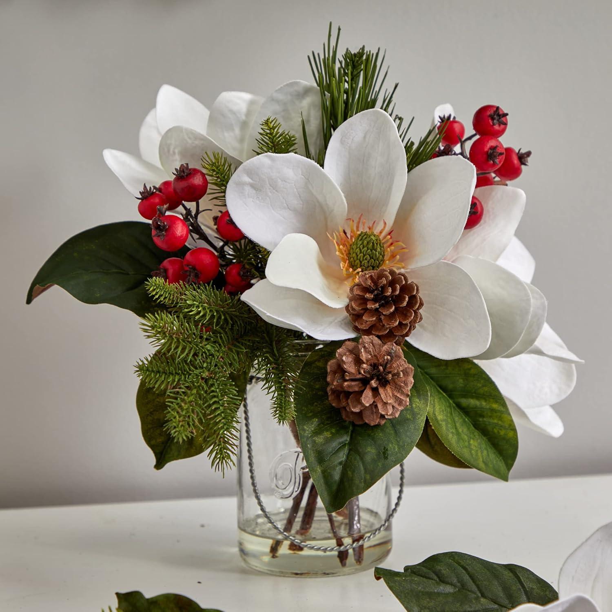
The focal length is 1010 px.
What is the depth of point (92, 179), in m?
0.832
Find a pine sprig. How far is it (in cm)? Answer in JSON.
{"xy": [217, 175], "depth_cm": 60.4}
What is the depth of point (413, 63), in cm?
85.5
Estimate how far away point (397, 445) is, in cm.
56.7
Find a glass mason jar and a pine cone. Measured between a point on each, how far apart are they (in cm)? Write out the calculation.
Glass mason jar: pixel (300, 506), depth ≈ 67.3 cm
Pine cone: pixel (369, 380), depth ≈ 55.6 cm
Difference in the image plane ≈ 10.1 cm
Depth difference = 67.3 − 55.6 = 11.7 cm
Distance = √(difference in the image plane² + depth difference²) = √(10.1² + 11.7²) = 15.5 cm
